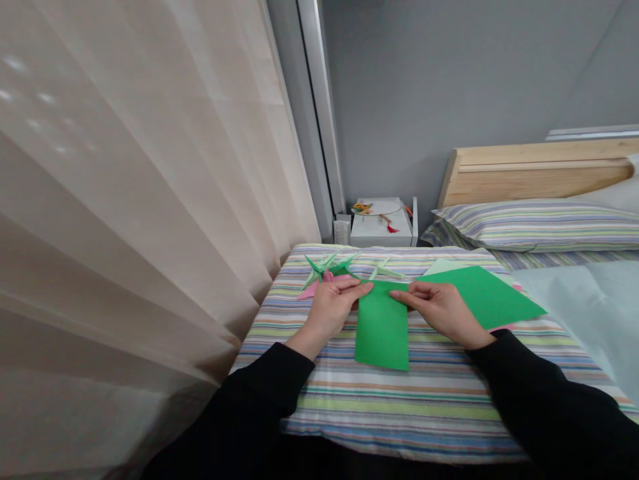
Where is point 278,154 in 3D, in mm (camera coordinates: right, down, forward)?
(-86, -247, 475)

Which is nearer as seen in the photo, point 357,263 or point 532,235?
point 357,263

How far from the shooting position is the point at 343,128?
1.034 m

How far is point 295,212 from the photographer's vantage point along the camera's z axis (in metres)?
0.590

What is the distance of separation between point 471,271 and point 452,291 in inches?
7.67

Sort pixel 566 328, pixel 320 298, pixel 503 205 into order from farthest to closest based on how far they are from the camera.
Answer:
pixel 503 205 → pixel 566 328 → pixel 320 298

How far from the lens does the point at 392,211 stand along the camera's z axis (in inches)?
39.05

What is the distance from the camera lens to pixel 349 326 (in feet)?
1.123

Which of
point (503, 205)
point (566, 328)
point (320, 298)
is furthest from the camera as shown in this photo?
point (503, 205)

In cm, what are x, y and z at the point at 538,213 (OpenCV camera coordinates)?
(80.0, -13.0, 68.8)

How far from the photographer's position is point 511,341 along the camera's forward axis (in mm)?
229

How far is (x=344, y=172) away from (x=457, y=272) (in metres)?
0.983

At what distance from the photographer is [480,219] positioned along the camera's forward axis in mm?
711

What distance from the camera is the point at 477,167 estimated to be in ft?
3.003

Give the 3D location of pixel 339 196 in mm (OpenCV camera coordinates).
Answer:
(93, -264, 969)

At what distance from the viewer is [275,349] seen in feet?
0.956

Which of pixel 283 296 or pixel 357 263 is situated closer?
pixel 283 296

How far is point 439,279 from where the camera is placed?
1.329 ft

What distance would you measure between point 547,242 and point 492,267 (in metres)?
0.479

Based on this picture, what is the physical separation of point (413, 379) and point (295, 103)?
84.3 cm

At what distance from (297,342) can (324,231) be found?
0.705m

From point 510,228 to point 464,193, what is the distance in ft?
1.472
